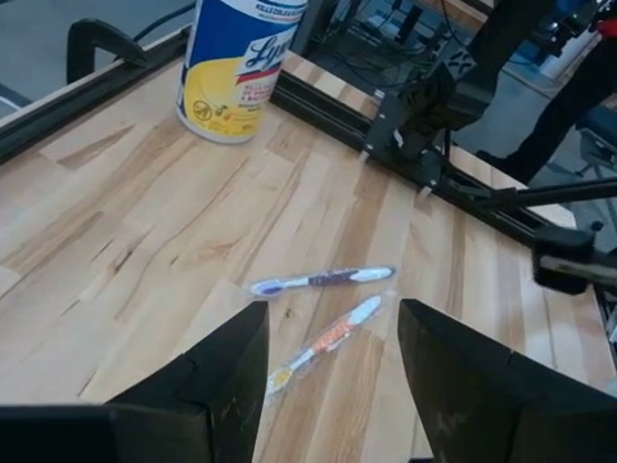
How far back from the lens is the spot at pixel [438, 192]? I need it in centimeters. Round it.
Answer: It's roughly 64cm from the lens.
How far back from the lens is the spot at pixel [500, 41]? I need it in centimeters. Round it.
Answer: It's roughly 49cm from the lens.
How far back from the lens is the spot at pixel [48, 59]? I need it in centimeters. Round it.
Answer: It's roughly 179cm from the lens.
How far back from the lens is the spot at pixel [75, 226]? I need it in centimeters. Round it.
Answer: It's roughly 37cm from the lens.
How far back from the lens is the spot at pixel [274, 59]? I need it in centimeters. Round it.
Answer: It's roughly 45cm from the lens.
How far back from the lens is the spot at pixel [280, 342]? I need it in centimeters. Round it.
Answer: It's roughly 38cm from the lens.
